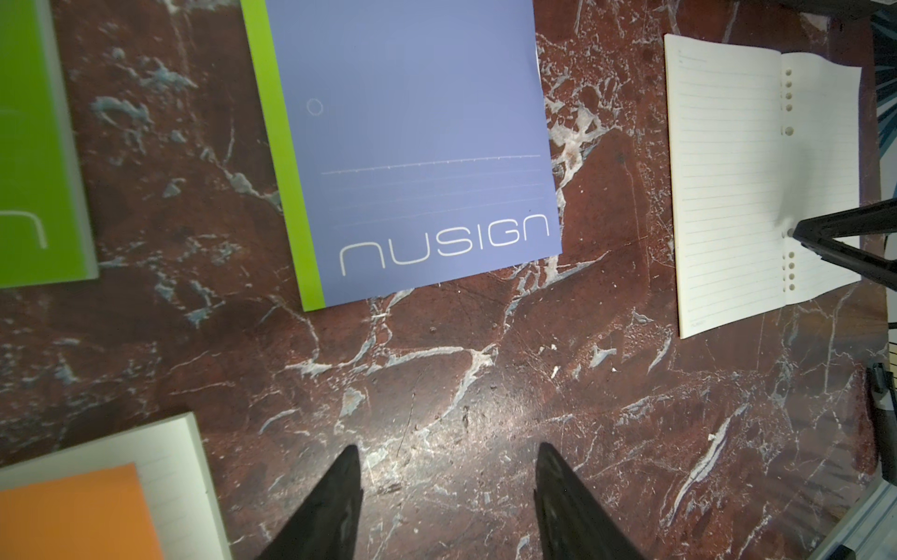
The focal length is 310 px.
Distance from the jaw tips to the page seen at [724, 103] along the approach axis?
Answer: 22.2 centimetres
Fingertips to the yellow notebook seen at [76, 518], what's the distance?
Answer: 11.8 centimetres
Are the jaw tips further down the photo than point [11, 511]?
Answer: No
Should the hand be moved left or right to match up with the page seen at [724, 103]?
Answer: Right
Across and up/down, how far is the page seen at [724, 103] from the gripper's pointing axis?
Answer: 22.3 centimetres to the right; 9.2 centimetres up
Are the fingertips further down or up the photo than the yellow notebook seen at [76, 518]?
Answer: Up
